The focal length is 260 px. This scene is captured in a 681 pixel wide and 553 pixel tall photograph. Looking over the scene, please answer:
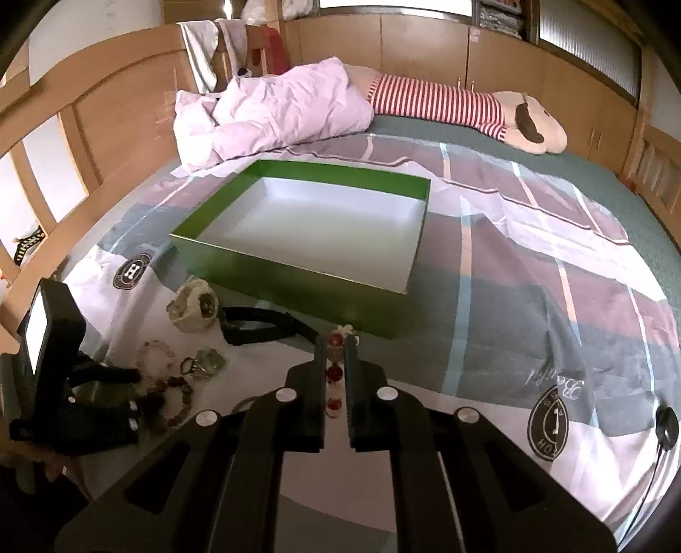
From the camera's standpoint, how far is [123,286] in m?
0.31

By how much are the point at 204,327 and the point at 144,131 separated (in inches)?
23.57

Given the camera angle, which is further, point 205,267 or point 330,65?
point 330,65

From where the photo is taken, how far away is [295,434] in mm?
61

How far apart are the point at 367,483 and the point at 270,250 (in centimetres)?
28.8

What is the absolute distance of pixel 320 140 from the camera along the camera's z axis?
621 mm

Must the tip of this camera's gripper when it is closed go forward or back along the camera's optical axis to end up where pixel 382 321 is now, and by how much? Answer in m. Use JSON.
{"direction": "forward", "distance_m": 0.097}

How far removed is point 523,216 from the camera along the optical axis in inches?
14.90

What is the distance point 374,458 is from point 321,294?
0.15 meters

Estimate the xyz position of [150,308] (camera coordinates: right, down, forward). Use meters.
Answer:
(-0.244, 0.041, 0.277)

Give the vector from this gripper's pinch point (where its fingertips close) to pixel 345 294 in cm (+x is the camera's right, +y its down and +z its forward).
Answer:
(0.6, -2.2, 8.9)

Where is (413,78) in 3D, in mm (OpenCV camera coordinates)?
(339, -878, 876)

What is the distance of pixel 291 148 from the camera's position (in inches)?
23.26

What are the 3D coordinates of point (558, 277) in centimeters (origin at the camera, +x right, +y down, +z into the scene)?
(32.3, 0.0, 28.0)

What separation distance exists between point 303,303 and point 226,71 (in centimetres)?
91.7

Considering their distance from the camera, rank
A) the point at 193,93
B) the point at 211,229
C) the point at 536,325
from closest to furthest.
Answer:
the point at 536,325 < the point at 211,229 < the point at 193,93

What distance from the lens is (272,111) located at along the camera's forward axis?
54.1cm

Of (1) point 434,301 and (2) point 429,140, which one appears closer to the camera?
(1) point 434,301

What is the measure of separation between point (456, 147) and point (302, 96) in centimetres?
43.0

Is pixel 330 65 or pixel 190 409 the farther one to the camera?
pixel 330 65

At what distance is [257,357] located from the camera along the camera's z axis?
0.778 ft

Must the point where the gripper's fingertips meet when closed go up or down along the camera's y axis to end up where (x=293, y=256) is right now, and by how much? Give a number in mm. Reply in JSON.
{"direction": "up", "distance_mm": 62}

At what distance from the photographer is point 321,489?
154 millimetres

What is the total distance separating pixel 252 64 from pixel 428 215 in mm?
990

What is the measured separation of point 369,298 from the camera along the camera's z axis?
0.690 ft

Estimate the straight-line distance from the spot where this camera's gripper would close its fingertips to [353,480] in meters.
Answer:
0.13

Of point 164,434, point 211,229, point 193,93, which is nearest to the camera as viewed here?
point 164,434
